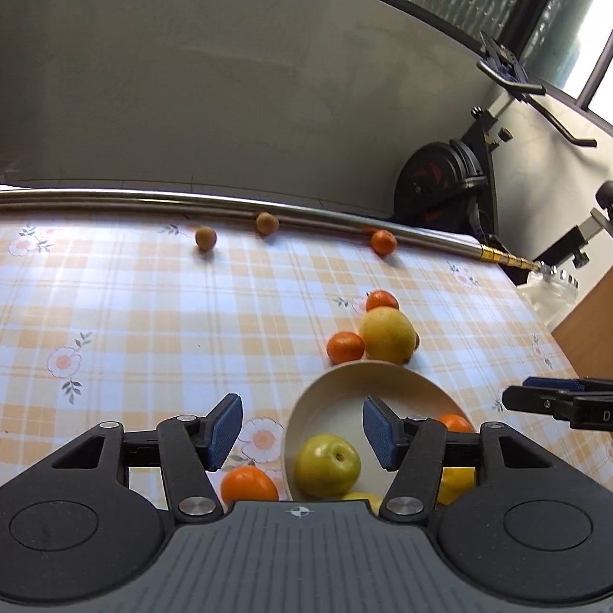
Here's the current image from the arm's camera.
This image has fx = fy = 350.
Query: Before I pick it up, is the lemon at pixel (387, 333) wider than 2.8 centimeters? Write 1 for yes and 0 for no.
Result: 1
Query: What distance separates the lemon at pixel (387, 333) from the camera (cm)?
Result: 32.3 centimeters
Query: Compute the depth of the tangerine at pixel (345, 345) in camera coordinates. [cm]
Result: 32.1 centimeters
